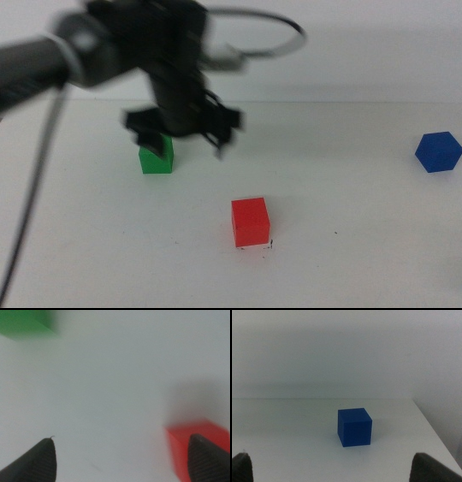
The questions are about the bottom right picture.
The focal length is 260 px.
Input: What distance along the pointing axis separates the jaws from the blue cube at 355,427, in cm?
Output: approximately 30 cm
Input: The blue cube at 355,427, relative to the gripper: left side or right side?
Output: right
